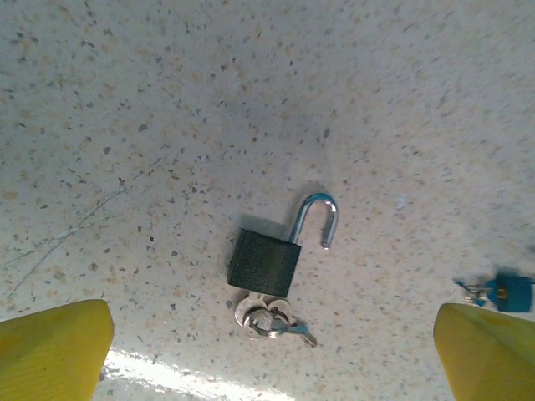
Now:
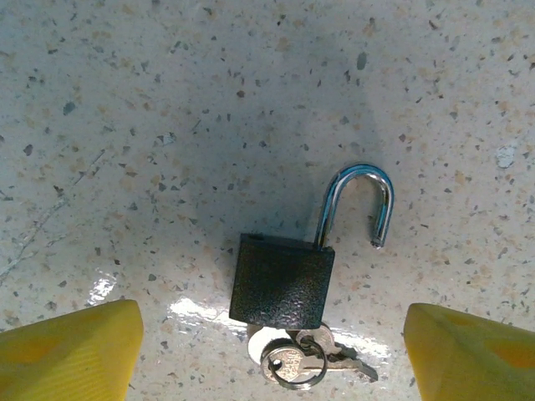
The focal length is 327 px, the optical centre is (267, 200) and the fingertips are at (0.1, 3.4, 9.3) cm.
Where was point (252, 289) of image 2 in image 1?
[248, 264]
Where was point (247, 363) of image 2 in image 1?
[230, 326]
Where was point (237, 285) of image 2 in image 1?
[238, 261]
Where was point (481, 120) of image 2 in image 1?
[388, 179]
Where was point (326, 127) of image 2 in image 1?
[302, 168]
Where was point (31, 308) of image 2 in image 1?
[76, 267]
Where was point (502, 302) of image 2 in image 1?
[395, 295]
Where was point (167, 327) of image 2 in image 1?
[177, 293]
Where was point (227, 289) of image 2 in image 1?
[225, 268]
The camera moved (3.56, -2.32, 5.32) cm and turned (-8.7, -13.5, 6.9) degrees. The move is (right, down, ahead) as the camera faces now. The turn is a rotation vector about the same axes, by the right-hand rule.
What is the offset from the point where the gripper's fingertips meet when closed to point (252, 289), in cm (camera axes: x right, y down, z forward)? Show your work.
In image 1: (248, 264)
Lens distortion: small
With the camera's turn undone = (248, 264) rotated by (8.7, 13.5, -6.9) degrees = (330, 211)
Disparity in x = 330 - 252 = 78 px
Pixels from centre = 330 - 267 = 63 px
Depth = (focal length × move right - pixels from centre × move ahead) / disparity = (327 × 3.56 - 63 × 5.32) / 78 = (1164.12 - 335.16) / 78 = 828.96 / 78 = 10.6 cm
Right of the camera = (x - centre x) × depth / focal length = (252 - 267) × 10.6 / 327 = -0.5 cm
Down from the camera = (y - centre y) × depth / focal length = (289 - 200) × 10.6 / 327 = 2.9 cm
From the fingertips = (right, down, depth) - fingertips = (-0.5, 2.9, 10.6) - (0.1, 3.4, 9.3) = (-0.6, -0.5, 1.3) cm
Would the fingertips close on that exact spot? maybe
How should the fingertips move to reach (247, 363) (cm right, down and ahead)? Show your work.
In image 1: (230, 326)
Lens distortion: small
With the camera's turn undone = (230, 326) rotated by (8.7, 13.5, -6.9) degrees = (319, 271)
Disparity in y = 271 - 363 = -92 px
Pixels from centre = 271 - 200 = 71 px
Depth = (focal length × move down - pixels from centre × move ahead) / disparity = (327 × (-2.32) - 71 × 5.32) / (-92) = (-758.64 - 377.72) / (-92) = -1136.36 / (-92) = 12.4 cm
Right of the camera = (x - centre x) × depth / focal length = (247 - 267) × 12.4 / 327 = -0.8 cm
Down from the camera = (y - centre y) × depth / focal length = (363 - 200) × 12.4 / 327 = 6.2 cm
From the fingertips = (right, down, depth) - fingertips = (-0.8, 6.2, 12.4) - (0.1, 3.4, 9.3) = (-0.9, 2.8, 3.1) cm
Would the fingertips close on that exact spot? no
